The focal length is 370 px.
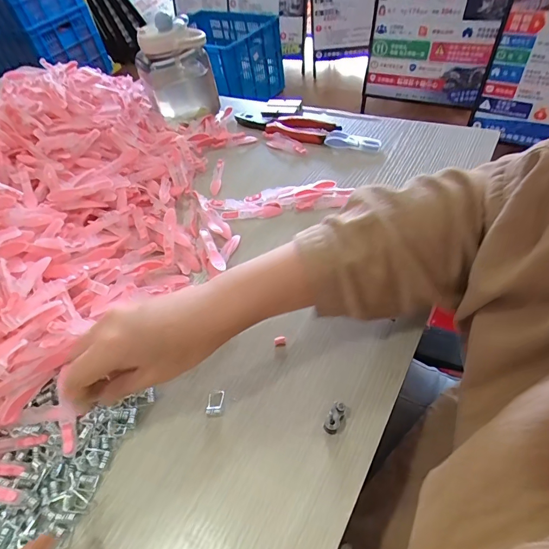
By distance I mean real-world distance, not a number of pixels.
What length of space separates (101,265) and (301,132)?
36.7cm

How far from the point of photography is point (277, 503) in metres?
0.272

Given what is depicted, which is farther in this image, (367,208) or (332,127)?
(332,127)

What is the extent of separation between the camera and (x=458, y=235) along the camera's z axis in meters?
0.264

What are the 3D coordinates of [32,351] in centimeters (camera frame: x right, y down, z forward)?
(-21.9, 7.0, 33.2)

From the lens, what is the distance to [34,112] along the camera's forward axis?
55.0cm

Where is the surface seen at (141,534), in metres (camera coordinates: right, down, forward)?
(-0.099, 0.194, 0.273)

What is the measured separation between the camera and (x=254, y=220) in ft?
1.570

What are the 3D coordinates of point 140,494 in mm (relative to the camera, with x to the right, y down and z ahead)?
(-107, 175, 291)

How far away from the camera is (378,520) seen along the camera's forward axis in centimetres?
33.3

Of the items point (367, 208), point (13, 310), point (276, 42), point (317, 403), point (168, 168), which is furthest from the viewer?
point (276, 42)

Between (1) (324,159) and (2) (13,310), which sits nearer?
(2) (13,310)

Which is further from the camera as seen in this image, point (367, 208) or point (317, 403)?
point (317, 403)

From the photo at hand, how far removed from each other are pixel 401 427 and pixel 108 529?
0.915 ft

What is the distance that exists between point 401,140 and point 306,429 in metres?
0.428

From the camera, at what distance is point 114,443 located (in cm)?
31.4

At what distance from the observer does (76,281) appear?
38.6cm

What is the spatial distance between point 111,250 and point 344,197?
0.970ft

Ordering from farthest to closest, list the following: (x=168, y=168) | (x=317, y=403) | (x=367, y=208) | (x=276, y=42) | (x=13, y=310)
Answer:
(x=276, y=42) → (x=168, y=168) → (x=13, y=310) → (x=317, y=403) → (x=367, y=208)

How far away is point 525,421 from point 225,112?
63.3 cm

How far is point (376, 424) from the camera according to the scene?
29.6 cm

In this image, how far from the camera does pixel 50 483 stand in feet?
0.982

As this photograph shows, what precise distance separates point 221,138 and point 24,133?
0.290 meters
